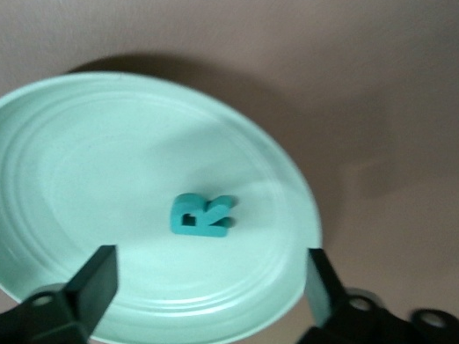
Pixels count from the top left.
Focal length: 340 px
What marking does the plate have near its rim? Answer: Faint concentric rings
Say how far the tool tip is from the pale mint green plate @ (x=82, y=161). A rough figure will do. Answer: 0.09 metres
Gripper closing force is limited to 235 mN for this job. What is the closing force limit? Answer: 235 mN
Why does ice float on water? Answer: Ice floats because it is less dense than liquid water.
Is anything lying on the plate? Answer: Yes, a small object is lying on it.
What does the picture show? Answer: A gripper's dark fingers reach over a pale green plate holding a small teal letter-shaped piece, on a brownish surface.
